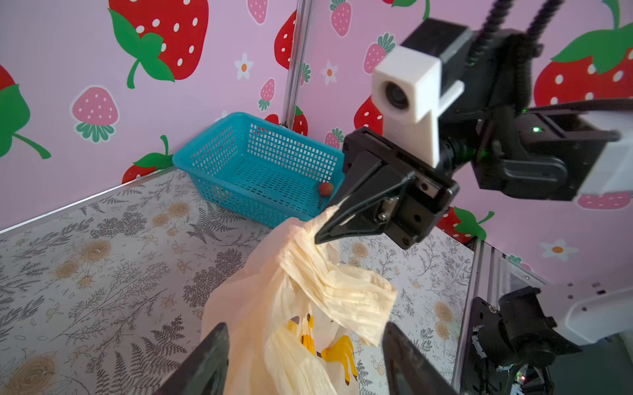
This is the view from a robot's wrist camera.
From the fingertips, the distance to the plastic bag at x=291, y=305 comes to 2.4 in.
